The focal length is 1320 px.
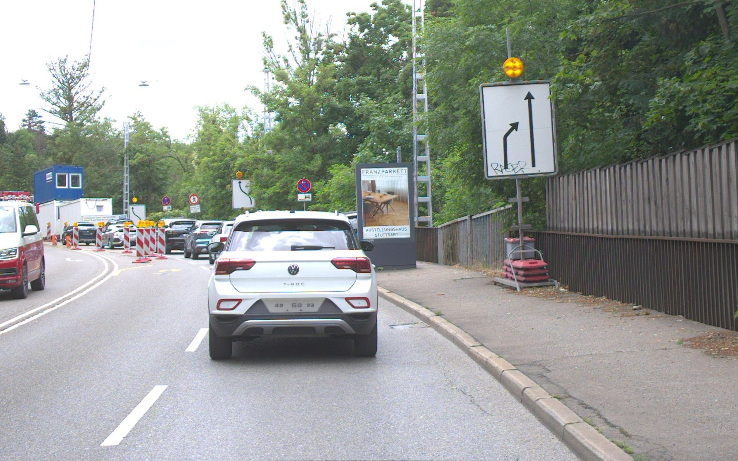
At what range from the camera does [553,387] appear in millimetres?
10600

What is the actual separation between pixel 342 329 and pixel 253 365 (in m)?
1.11

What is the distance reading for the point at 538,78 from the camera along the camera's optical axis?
87.8 feet

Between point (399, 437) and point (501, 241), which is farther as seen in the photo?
point (501, 241)

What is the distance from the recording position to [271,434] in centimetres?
900

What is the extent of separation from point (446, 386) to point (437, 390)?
0.48ft

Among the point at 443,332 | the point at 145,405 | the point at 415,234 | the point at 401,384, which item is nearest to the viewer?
the point at 145,405

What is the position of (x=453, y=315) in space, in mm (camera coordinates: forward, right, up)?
(18012, 1195, -1225)

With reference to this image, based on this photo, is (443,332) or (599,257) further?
(599,257)

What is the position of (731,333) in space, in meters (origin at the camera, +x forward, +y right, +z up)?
(13.70, 3.79, -1.11)

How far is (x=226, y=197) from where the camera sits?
7758 cm

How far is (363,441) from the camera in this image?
8695 millimetres

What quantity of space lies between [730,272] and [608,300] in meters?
4.97

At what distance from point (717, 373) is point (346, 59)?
60.9 m

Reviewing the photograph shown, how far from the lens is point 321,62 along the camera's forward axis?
6412 centimetres

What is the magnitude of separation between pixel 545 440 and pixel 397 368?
4354 millimetres

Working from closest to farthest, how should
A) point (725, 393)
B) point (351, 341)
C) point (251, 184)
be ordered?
point (725, 393)
point (351, 341)
point (251, 184)

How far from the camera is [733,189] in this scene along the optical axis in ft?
45.9

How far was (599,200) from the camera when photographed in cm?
2002

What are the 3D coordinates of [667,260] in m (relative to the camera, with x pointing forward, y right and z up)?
(16.43, 3.76, -0.43)

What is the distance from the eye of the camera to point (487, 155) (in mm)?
24848

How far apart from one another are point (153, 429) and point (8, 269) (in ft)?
56.1

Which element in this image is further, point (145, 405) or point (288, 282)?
point (288, 282)
